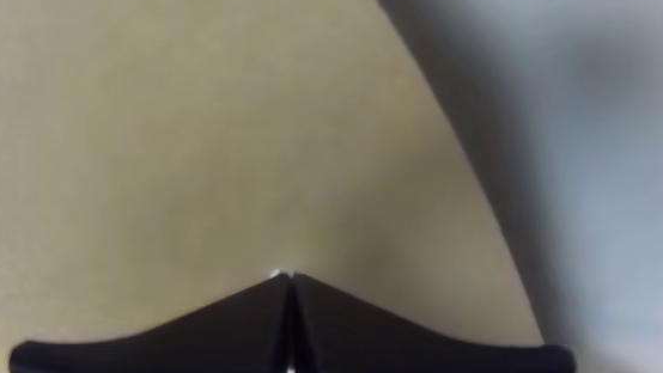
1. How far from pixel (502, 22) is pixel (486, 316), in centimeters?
23.1
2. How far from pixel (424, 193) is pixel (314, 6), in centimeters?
9.0
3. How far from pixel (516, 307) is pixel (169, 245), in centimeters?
22.7
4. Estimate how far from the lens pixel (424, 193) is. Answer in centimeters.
17.5
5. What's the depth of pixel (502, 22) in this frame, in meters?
0.303
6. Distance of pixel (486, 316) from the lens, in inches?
8.8
